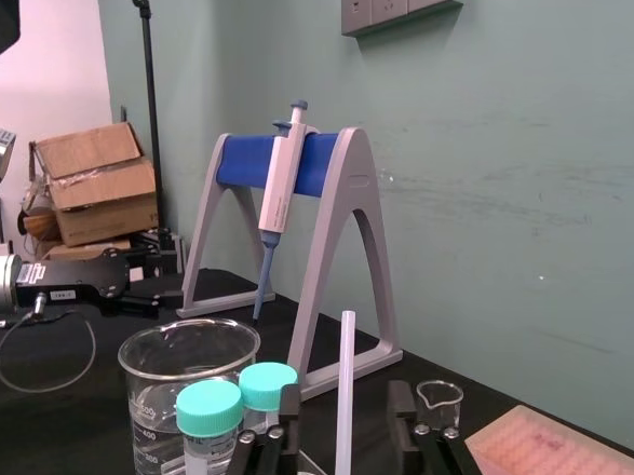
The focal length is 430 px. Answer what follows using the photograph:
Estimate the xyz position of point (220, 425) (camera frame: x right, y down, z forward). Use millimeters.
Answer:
(-48, 94, 209)

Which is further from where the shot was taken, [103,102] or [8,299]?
[103,102]

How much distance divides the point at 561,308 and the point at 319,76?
0.711 metres

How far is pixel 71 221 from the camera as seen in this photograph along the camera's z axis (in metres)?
1.710

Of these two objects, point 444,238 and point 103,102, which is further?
point 103,102

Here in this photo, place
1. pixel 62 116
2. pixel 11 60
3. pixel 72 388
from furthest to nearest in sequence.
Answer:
pixel 62 116, pixel 11 60, pixel 72 388

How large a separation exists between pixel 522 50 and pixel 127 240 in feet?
5.494

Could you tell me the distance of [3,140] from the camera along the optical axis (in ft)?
1.103

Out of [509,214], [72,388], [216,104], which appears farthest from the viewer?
[216,104]

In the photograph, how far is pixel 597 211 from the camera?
1.927 ft

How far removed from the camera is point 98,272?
1.401ft

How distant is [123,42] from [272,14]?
1.348 metres

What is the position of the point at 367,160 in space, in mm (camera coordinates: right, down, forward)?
(51, -78, 433)

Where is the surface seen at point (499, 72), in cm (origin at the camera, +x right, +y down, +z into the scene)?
(28.8, -26.0, 67.5)

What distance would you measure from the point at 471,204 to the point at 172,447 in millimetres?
629

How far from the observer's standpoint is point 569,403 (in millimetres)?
644

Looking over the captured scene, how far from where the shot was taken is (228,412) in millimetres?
211

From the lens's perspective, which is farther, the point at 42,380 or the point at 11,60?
the point at 11,60

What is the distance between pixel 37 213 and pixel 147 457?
2038 mm

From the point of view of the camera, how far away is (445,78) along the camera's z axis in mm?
749

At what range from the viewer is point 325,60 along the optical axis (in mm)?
983

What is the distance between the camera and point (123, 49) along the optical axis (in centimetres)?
212.0

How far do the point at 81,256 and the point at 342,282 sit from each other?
119.7 centimetres
